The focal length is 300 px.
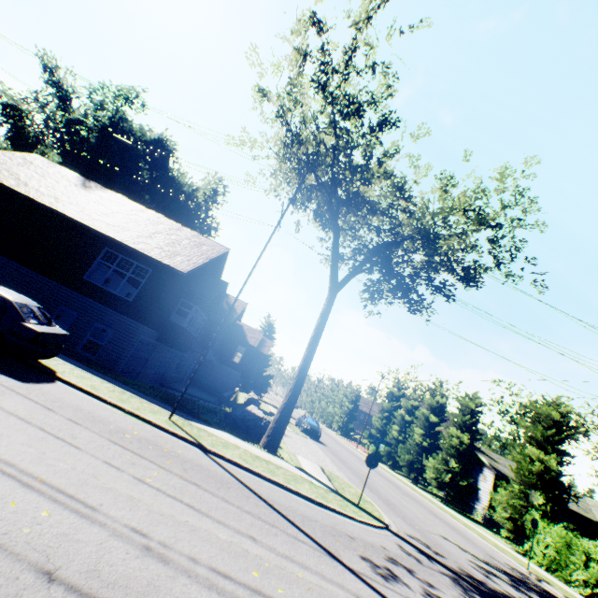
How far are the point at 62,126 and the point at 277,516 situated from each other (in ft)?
178

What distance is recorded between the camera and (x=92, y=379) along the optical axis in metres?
10.4

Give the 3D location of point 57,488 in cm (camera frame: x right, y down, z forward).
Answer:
(-337, 264, 418)

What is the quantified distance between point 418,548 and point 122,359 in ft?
49.5

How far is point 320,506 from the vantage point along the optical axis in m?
9.05

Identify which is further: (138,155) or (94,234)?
(138,155)

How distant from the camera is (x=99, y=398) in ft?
29.6

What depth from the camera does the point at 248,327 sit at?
127 feet

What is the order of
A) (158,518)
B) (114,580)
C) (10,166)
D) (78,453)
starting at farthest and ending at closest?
(10,166), (78,453), (158,518), (114,580)

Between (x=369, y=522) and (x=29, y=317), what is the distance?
1198 centimetres

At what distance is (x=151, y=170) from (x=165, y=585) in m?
45.2

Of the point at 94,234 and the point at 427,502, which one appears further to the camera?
the point at 427,502

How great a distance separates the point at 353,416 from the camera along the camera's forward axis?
6047cm

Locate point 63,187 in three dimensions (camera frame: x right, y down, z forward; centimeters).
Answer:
(-1544, -731, 1956)

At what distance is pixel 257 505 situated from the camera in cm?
692

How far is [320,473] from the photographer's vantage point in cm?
1348

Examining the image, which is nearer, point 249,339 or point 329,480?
point 329,480

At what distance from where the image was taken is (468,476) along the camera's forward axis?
2652 cm

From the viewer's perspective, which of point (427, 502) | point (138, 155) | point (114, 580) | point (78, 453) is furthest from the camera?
point (138, 155)

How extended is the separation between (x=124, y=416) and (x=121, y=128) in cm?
4098

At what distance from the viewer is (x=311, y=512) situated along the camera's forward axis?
820 cm

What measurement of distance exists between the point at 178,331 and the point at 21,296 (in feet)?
33.5

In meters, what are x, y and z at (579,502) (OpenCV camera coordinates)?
(28.69, 20.76, 30.55)
